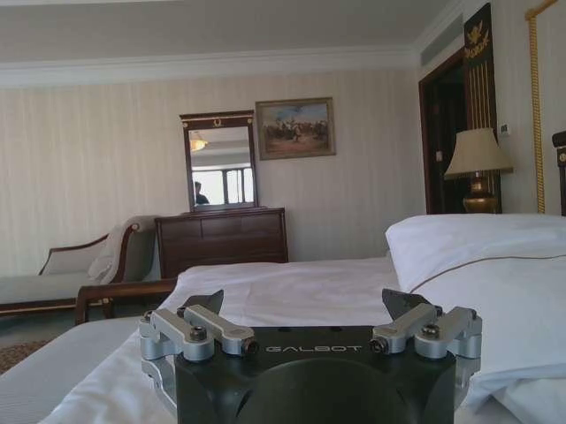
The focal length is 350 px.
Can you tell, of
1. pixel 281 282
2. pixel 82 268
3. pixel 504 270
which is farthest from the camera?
pixel 82 268

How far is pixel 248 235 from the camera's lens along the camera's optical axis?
3.168 m

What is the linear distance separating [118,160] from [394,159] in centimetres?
288.0

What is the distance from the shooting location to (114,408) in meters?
0.520

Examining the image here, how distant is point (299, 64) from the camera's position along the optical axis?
365.0 centimetres

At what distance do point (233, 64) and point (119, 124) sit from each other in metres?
1.313

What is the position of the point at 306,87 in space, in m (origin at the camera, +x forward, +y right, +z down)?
(3.662, 0.229, -1.370)

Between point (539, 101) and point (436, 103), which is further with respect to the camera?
point (436, 103)

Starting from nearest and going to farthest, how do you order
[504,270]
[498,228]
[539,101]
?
[504,270], [498,228], [539,101]

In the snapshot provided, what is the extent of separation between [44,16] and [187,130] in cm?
139.0

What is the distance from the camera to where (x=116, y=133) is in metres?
3.527

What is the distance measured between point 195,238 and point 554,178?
8.803 feet

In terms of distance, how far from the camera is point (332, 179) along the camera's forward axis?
3.709 metres

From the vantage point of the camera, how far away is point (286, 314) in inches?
35.14

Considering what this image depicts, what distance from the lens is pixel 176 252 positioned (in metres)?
3.124

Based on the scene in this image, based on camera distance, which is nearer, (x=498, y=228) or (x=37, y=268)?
(x=498, y=228)

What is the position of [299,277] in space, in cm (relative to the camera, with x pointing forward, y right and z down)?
(125.8, 5.3, 21.9)

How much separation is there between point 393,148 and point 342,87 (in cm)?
85.1

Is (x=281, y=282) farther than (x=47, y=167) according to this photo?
No

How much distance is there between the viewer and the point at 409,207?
377.7 centimetres

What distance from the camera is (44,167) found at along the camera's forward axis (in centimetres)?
348.3

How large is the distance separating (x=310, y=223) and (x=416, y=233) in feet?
9.913

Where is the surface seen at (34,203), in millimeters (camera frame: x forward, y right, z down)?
(3485, -2523, -136)
